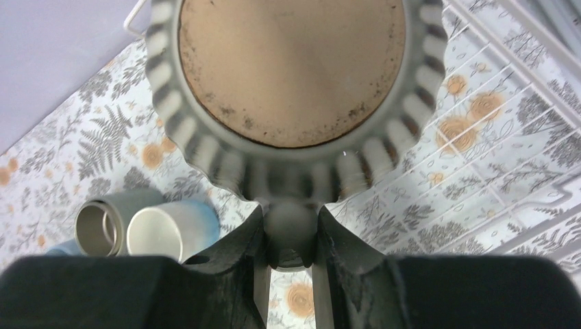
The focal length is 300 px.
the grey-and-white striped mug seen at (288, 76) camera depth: 3.7 in
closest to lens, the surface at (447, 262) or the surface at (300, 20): the surface at (447, 262)
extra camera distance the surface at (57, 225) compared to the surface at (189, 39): 17.9 in
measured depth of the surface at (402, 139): 3.9 in
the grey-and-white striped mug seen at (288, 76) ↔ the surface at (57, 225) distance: 25.5 in
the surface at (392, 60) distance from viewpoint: 3.7 in
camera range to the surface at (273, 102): 3.7 in
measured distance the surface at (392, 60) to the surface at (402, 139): 1.0 in
